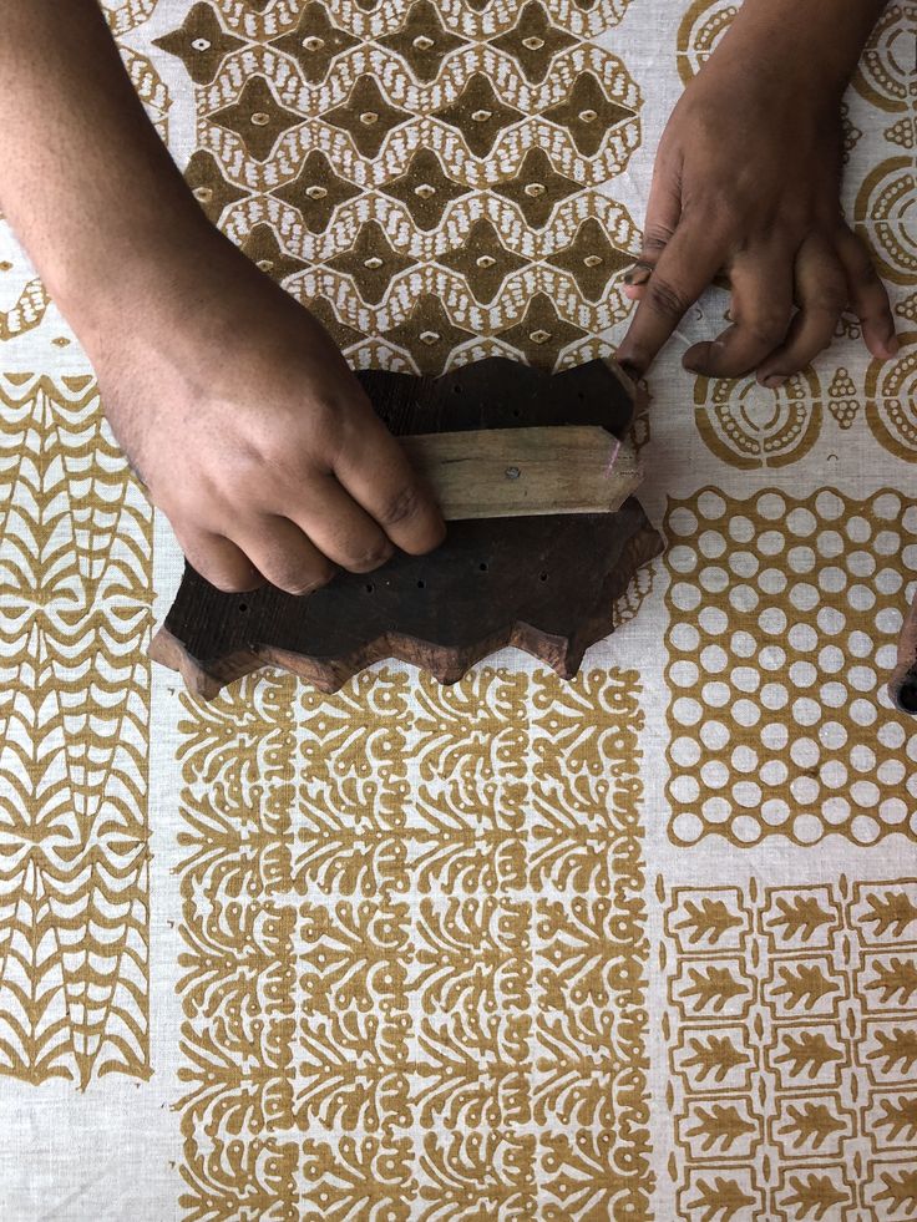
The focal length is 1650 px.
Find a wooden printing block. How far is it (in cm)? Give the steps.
Position in the image: (475, 556)
Edges: (191, 690), (628, 444)
Apparent size = sqrt((628 - 191)^2 + (690 - 444)^2) = 501 px
Real size ≈ 23.6 cm
Distance = focal length * real size / apparent size = 1650 * 23.6 / 501 = 77.7 cm
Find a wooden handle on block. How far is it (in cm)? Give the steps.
Position in the image: (526, 470)
Edges: (411, 462), (641, 472)
Apparent size = sqrt((641 - 411)^2 + (472 - 462)^2) = 230 px
Real size ≈ 10.7 cm
Distance = focal length * real size / apparent size = 1650 * 10.7 / 230 = 76.8 cm
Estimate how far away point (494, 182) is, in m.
0.84
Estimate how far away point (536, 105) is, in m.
0.85
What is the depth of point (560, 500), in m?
0.77
